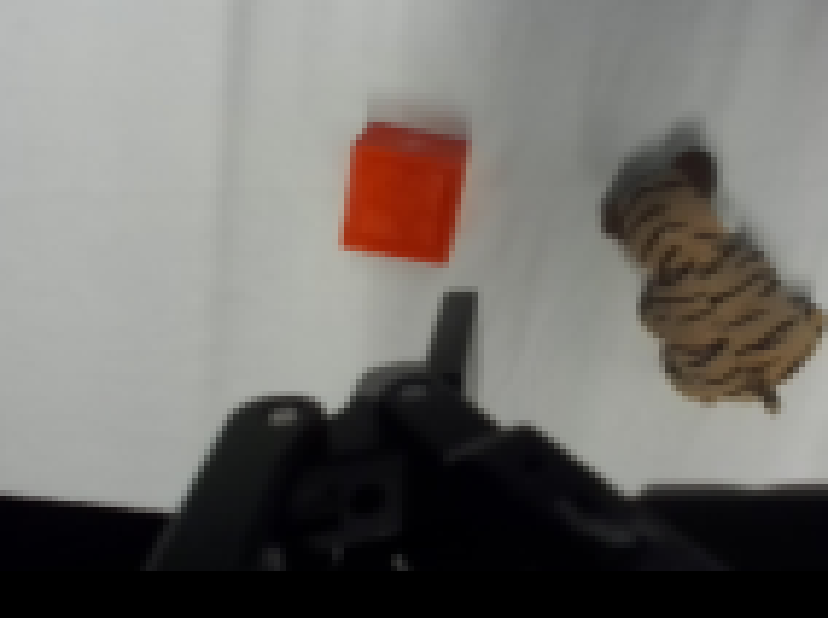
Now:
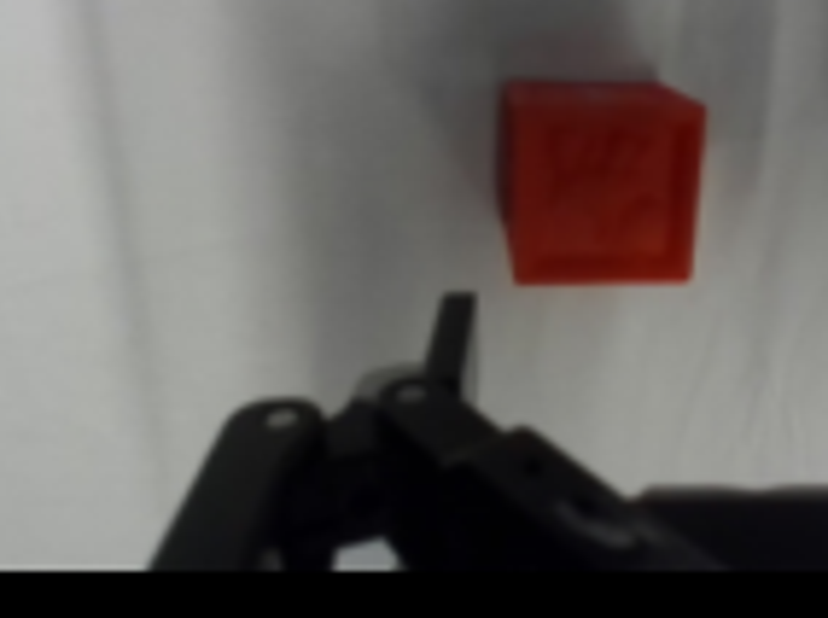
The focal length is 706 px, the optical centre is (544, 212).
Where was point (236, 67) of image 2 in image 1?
[212, 84]
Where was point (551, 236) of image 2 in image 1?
[366, 221]
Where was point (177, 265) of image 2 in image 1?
[155, 198]
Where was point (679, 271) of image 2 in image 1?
[441, 257]
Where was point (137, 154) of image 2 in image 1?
[142, 126]
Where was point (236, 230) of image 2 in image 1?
[195, 183]
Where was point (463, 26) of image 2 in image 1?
[355, 85]
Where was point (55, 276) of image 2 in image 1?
[78, 191]
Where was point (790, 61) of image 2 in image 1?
[557, 142]
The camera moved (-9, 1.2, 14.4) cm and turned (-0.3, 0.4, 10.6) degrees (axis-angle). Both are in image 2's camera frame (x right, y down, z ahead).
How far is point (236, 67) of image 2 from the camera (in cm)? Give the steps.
Match in image 1: (212, 84)
Lens distortion: small
Without the rotation = (212, 84) rotated by (0.3, -0.4, -10.6) degrees = (187, 144)
Disparity in y = 144 − 67 = 77 px
Pixels from centre = 144 − 212 = -68 px
Depth = (focal length × move down − pixels from centre × move ahead) ÷ disparity = (706 × 1.2 − (-68) × 14.4) ÷ 77 = (847.2 − (-979.2)) ÷ 77 = 1826.4 ÷ 77 = 23.7 cm
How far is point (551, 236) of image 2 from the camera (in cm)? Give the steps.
Match in image 1: (366, 221)
Lens distortion: small
Without the rotation = (366, 221) rotated by (0.3, -0.4, -10.6) degrees = (365, 250)
Disparity in x = 365 − 551 = -186 px
Pixels from centre = 365 − 544 = -179 px
Depth = (focal length × move right − pixels from centre × move ahead) ÷ disparity = (706 × (-9) − (-179) × 14.4) ÷ (-186) = (-6354 − (-2577.6)) ÷ (-186) = -3776.4 ÷ (-186) = 20.3 cm
